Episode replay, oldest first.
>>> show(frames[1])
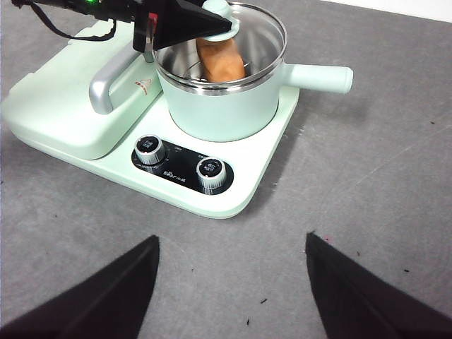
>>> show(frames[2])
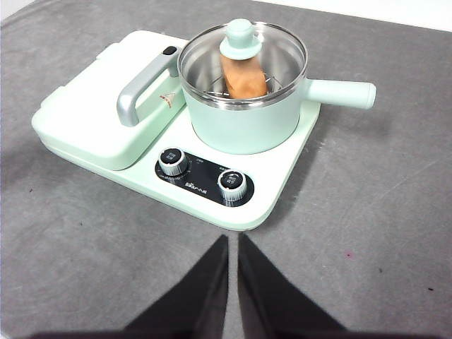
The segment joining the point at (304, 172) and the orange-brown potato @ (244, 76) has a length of 163 millimetres.
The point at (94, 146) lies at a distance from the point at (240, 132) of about 182 millimetres.
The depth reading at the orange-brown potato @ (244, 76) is 386 millimetres.
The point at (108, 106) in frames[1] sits 388 millimetres from the camera.
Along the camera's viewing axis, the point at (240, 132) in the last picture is 380 millimetres out.
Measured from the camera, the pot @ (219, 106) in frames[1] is 355 millimetres away.
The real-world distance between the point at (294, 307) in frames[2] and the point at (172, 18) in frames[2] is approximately 786 millimetres.
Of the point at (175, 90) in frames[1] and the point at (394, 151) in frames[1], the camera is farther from the point at (394, 151) in frames[1].
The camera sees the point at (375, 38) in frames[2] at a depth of 635 millimetres.
